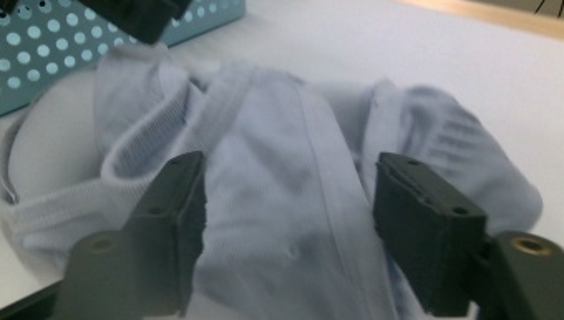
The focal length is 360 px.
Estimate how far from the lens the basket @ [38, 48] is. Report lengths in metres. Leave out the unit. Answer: 0.267
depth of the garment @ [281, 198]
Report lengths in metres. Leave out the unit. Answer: 0.130
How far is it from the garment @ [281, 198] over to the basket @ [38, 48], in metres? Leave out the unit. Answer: 0.255
